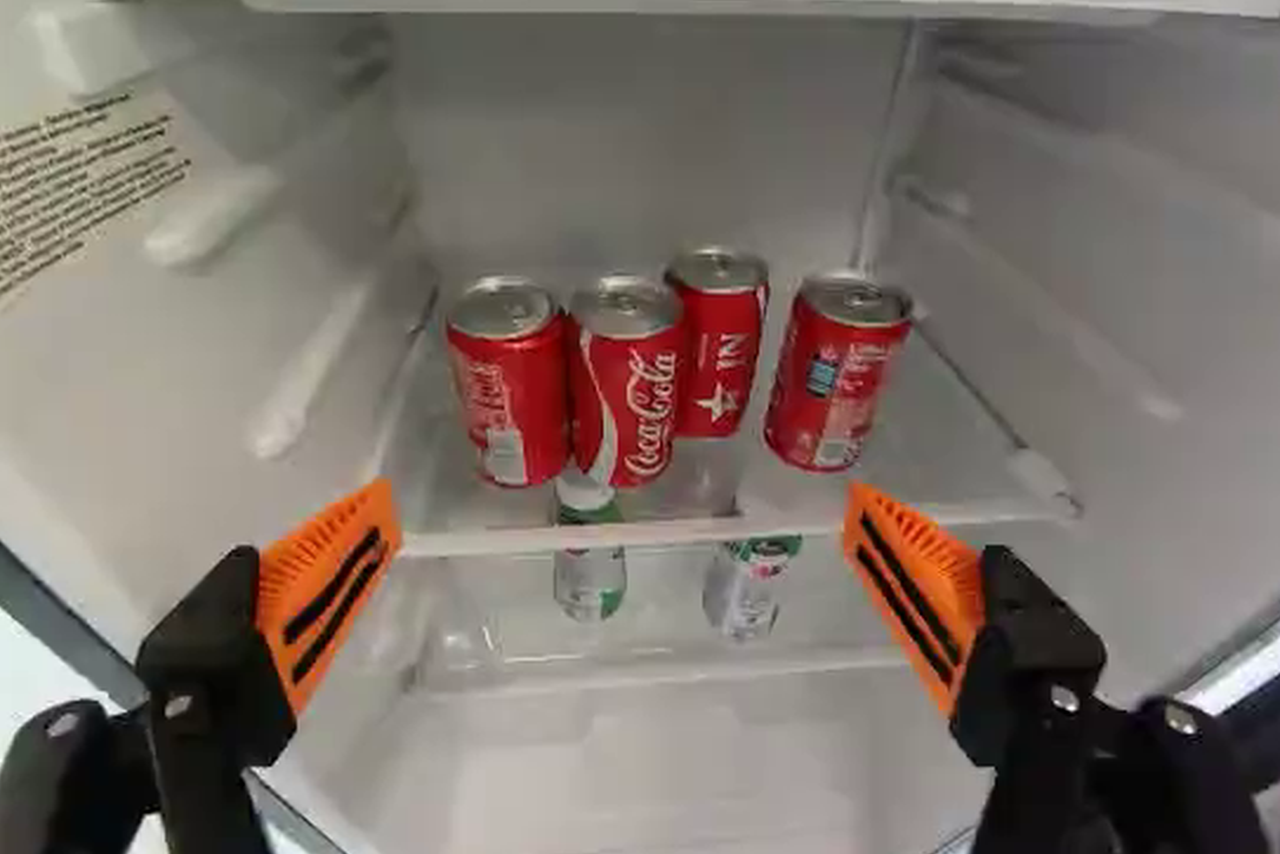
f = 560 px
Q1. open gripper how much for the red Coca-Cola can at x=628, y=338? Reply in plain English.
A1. The breadth of the red Coca-Cola can at x=628, y=338 is about 5.7 cm.

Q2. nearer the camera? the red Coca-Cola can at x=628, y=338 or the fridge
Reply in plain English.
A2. In this photo, of the red Coca-Cola can at x=628, y=338 and the fridge, the one closer to the camera is the fridge.

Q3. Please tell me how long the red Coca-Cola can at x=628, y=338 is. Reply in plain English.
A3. Taking its longest dimension, the red Coca-Cola can at x=628, y=338 measures about 11.2 cm.

